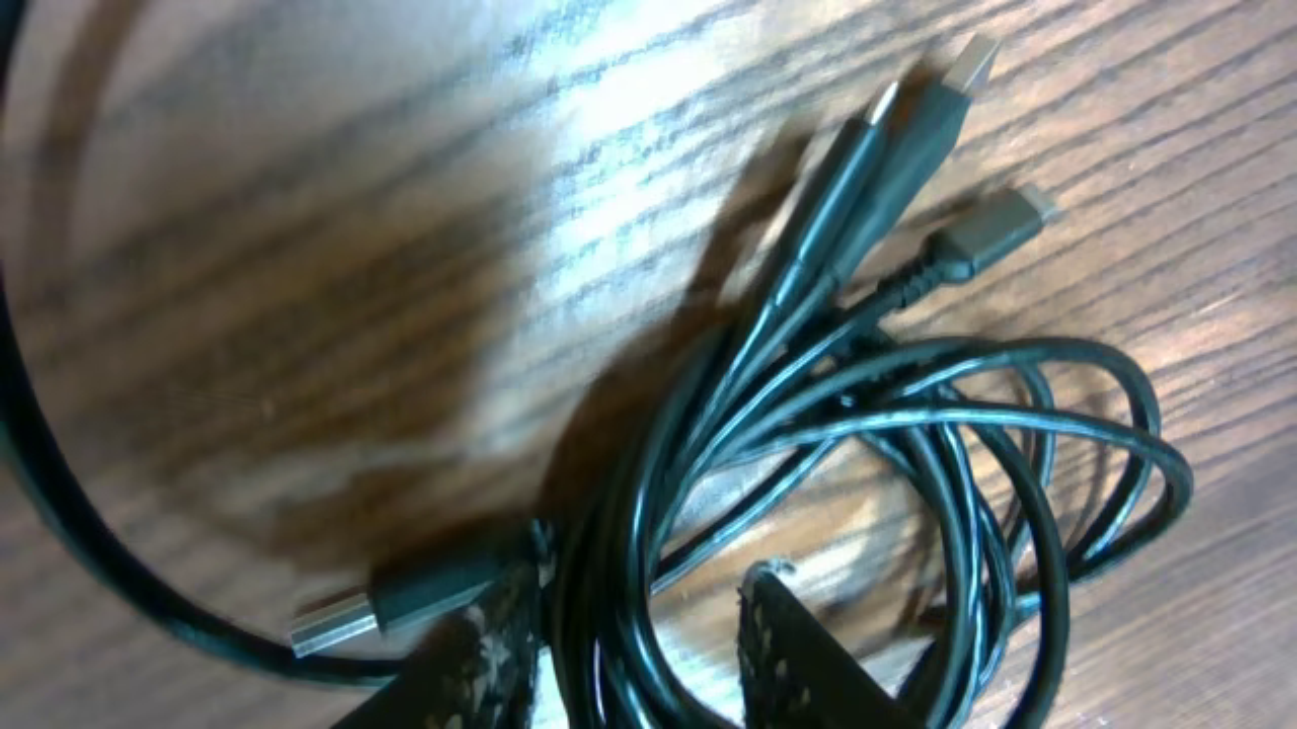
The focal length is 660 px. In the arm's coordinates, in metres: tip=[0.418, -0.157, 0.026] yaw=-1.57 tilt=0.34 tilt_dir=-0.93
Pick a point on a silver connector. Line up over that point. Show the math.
Silver connector: at (339, 618)
Going straight down, the gripper lands at: (616, 540)
Offset right in the picture ~ -0.047 m
Offset up in the picture ~ -0.017 m
Picture right, in the arm's axes = (cos(yaw), sin(yaw)) = (cos(-1.57), sin(-1.57)) = (0.001, -1.000)
Picture up, in the arm's axes = (-sin(yaw), cos(yaw)) = (1.000, 0.001)
Move = offset right * picture right + offset up * picture up = -0.047 * (0.001, -1.000) + (-0.017) * (1.000, 0.001) = (-0.017, 0.047) m
Target = tip + move = (0.418, -0.157) + (-0.017, 0.047) = (0.401, -0.110) m
Distance to move = sqrt((-0.017)**2 + 0.047**2) = 0.050 m
Lined up before the move (within 0.02 m)? 0.050 >= 0.02, so no
